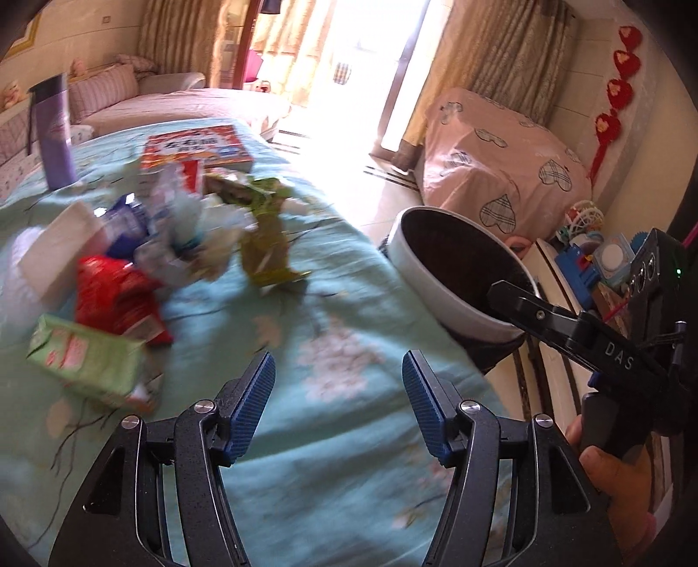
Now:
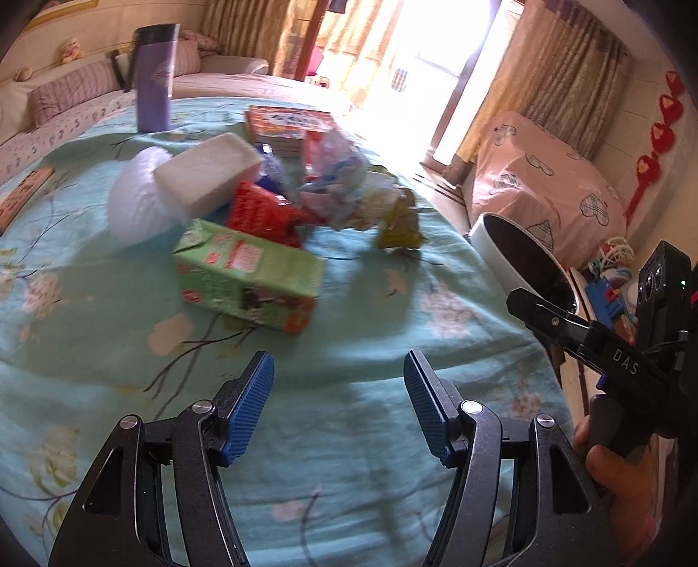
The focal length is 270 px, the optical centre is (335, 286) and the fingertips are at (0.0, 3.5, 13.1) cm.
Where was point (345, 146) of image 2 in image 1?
[162, 193]
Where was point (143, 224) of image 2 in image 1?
[24, 313]
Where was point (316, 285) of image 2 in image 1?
[129, 377]
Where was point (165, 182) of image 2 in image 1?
[27, 275]
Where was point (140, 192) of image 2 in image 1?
[15, 286]
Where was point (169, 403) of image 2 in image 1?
[66, 480]
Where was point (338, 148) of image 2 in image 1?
[158, 196]
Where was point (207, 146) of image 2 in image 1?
[57, 222]
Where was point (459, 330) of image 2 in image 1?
[349, 385]
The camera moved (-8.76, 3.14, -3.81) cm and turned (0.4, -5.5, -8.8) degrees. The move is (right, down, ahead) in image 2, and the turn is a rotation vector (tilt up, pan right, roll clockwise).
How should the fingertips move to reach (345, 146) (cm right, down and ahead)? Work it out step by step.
In image 1: (162, 193)
Lens distortion: too large to triangulate
Depth ≈ 18.2 cm
Right of the camera ≈ 0.7 cm
Down from the camera ≈ -10.4 cm
Offset = (right, down, depth) - fingertips = (0.7, -10.4, 18.2) - (0.0, 3.5, 13.1) = (0.7, -13.9, 5.1) cm
Between the fingers? no
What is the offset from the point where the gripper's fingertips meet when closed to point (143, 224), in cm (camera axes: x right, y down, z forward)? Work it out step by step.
In image 1: (24, 313)
Lens distortion: too large to triangulate
Depth ≈ 15.6 cm
Right of the camera ≈ -14.0 cm
Down from the camera ≈ -4.5 cm
Offset = (right, down, depth) - fingertips = (-14.0, -4.5, 15.6) - (0.0, 3.5, 13.1) = (-14.0, -8.0, 2.5) cm
Between the fingers? no
